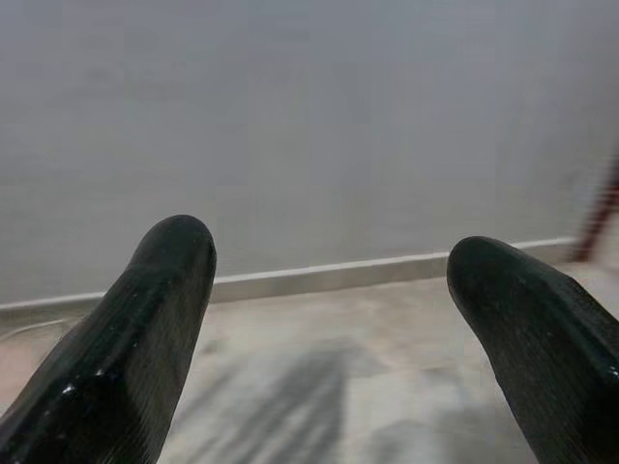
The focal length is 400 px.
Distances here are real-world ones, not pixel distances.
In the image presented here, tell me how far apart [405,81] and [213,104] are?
0.399 m

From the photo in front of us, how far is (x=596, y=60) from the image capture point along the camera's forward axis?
0.800 m

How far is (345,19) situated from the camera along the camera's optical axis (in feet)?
2.509

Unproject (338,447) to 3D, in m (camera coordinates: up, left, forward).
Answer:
(-0.437, -0.055, 0.801)

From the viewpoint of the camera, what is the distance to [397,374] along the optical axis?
0.901 m

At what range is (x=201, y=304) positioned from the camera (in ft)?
0.299

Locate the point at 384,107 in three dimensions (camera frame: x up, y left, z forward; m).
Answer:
(0.263, -0.153, 0.831)

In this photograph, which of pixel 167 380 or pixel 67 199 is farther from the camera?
pixel 67 199

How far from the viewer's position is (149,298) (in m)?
0.065

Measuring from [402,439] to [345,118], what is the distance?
2.219 ft

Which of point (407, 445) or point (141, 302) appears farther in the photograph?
point (407, 445)

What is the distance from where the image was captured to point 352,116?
0.836 metres

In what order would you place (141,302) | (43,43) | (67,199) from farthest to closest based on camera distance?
1. (67,199)
2. (43,43)
3. (141,302)

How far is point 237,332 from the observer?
1.021m

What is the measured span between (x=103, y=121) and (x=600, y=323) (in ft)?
2.999

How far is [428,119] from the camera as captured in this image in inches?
33.35

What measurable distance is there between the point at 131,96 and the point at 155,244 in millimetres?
826

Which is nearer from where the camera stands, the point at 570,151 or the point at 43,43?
the point at 43,43

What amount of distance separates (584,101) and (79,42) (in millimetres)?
1038

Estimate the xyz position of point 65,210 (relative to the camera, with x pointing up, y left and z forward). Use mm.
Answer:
(52, 571, 909)

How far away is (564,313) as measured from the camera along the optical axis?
0.065m

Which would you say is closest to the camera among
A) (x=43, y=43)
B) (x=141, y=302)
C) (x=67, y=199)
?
(x=141, y=302)

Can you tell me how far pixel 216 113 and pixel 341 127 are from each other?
0.265 metres
